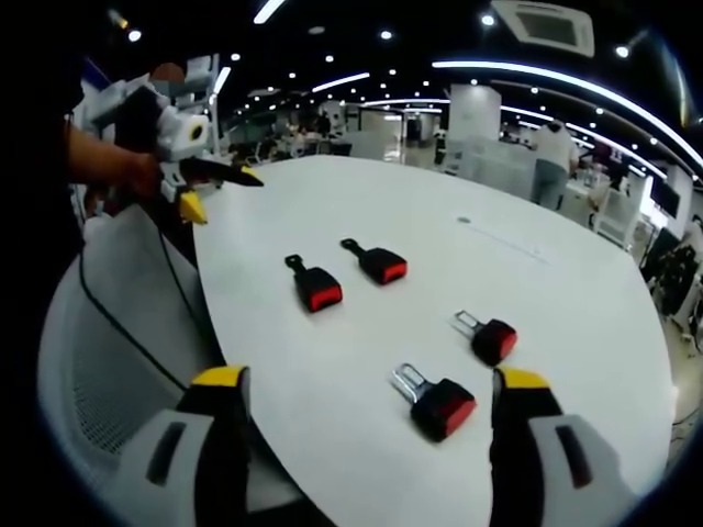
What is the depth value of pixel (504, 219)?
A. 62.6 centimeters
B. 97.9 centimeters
A. 62.6 centimeters
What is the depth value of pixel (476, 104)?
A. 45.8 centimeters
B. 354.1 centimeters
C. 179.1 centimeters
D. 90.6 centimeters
B. 354.1 centimeters
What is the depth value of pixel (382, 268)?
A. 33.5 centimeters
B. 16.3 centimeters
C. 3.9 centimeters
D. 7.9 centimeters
A. 33.5 centimeters
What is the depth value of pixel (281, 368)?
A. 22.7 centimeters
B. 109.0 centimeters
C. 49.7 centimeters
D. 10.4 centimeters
A. 22.7 centimeters
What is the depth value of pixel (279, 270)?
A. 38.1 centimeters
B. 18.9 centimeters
A. 38.1 centimeters
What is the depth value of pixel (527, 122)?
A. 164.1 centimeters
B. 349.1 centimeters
B. 349.1 centimeters
